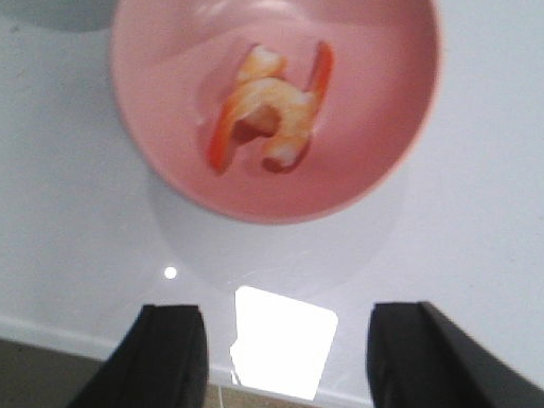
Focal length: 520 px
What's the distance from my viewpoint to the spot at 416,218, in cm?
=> 28.7 centimetres
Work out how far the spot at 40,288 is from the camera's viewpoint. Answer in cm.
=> 26.4 centimetres
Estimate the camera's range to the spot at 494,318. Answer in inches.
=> 11.5 inches
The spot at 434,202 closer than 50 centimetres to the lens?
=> yes
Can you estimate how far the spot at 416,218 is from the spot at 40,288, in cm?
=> 19.9 centimetres
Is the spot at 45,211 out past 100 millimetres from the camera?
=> yes
